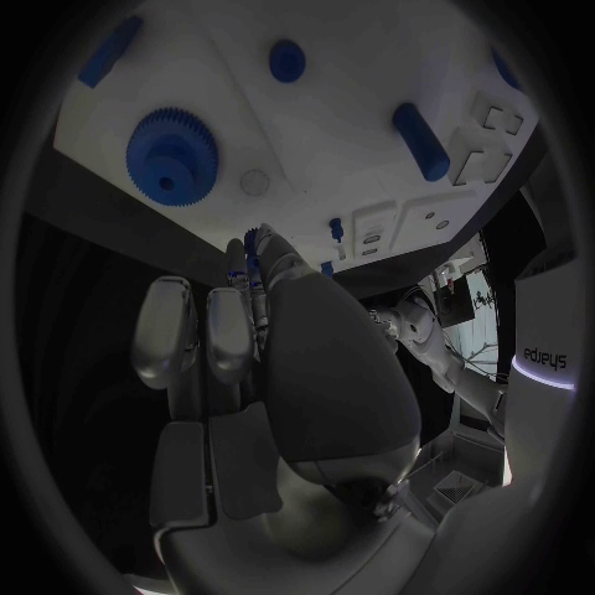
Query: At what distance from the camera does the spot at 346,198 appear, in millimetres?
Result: 150 millimeters
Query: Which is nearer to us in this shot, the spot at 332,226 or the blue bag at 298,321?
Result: No blue bag in view, so I can't say.
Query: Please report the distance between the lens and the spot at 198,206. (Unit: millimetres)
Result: 126 millimeters
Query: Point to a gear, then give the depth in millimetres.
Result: 171,155, 63 millimeters
